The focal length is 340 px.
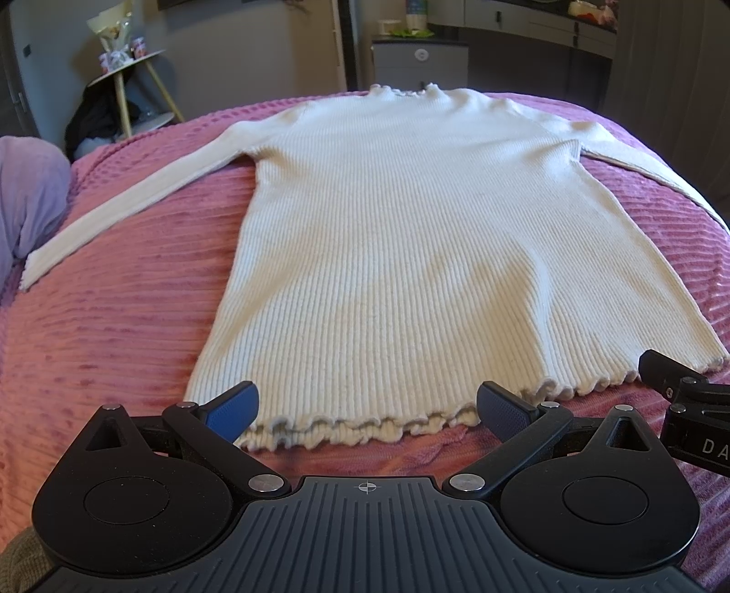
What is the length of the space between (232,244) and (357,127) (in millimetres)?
256

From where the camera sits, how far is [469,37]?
115.6cm

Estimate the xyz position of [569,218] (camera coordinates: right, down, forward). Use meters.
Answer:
(0.202, -0.083, 0.286)

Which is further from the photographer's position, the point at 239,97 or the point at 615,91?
the point at 239,97

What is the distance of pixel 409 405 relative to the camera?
19.0 cm

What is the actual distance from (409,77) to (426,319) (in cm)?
136.2

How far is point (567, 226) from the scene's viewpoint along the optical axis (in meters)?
0.279

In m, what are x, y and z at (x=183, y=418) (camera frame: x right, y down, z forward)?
(-0.053, 0.034, 0.085)

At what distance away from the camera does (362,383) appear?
0.202m

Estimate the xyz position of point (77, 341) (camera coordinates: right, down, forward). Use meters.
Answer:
(-0.275, 0.038, 0.239)

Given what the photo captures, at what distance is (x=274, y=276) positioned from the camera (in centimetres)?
25.9

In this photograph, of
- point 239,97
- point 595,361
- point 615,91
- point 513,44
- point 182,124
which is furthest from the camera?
point 239,97

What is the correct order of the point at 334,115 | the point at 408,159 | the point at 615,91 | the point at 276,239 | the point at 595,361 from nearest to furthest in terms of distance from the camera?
the point at 595,361 < the point at 276,239 < the point at 408,159 < the point at 334,115 < the point at 615,91

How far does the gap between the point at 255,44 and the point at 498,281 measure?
190.6cm

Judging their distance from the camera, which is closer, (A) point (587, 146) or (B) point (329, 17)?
(A) point (587, 146)

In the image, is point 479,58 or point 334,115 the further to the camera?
point 479,58

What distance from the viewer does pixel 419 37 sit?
1123 mm

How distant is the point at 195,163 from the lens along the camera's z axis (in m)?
0.400

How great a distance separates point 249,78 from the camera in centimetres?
152.0

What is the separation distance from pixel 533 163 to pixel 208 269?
1.232ft

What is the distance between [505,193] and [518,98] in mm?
374

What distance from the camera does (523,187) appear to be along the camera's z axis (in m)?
0.322

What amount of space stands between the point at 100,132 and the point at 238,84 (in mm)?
866
